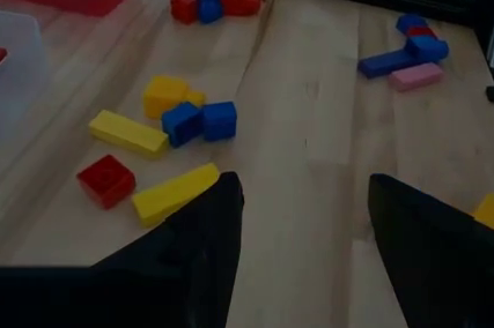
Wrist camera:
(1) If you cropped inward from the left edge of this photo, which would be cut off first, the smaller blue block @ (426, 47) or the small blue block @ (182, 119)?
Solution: The small blue block.
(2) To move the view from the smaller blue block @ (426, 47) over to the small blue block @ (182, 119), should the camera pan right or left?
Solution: Left.
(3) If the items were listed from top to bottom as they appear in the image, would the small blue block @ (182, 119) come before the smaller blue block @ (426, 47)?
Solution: No.
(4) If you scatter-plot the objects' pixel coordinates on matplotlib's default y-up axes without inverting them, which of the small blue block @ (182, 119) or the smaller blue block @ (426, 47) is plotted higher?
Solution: The small blue block.
